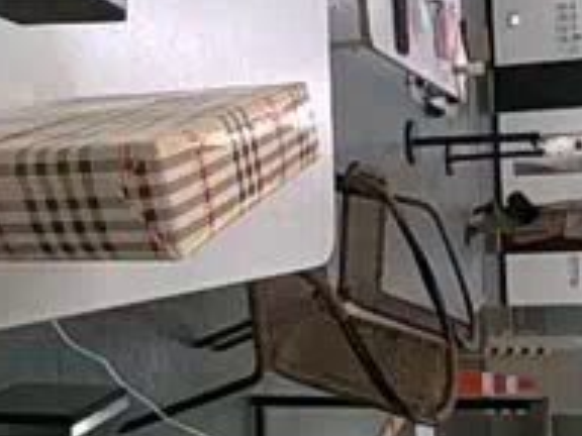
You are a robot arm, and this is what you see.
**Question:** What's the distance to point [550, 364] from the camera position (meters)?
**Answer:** About 7.39 metres.

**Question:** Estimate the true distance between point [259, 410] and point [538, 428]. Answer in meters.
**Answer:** About 1.01 metres.

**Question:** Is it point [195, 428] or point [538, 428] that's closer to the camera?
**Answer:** Point [538, 428].

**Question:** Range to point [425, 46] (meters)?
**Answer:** About 1.54 metres.

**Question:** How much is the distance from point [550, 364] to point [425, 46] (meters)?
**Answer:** About 6.80 metres.

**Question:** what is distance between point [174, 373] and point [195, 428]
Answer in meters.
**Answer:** About 0.22 metres.

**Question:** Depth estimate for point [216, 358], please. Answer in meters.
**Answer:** About 2.13 metres.

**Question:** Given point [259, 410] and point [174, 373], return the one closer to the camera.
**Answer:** Point [174, 373].

